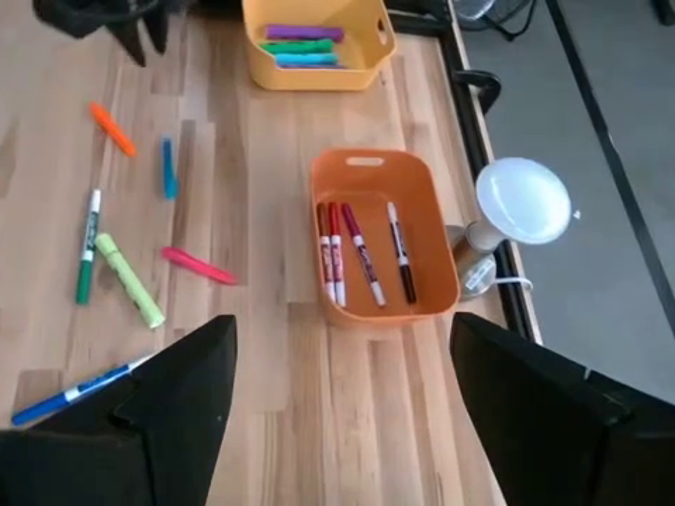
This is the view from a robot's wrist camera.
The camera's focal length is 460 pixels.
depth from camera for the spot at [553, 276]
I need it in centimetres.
170
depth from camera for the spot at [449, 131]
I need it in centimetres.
70
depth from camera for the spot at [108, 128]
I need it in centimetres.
55
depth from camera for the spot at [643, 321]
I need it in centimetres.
172
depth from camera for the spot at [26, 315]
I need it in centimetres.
44
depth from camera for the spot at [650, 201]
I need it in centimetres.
200
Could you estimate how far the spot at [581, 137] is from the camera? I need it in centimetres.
206
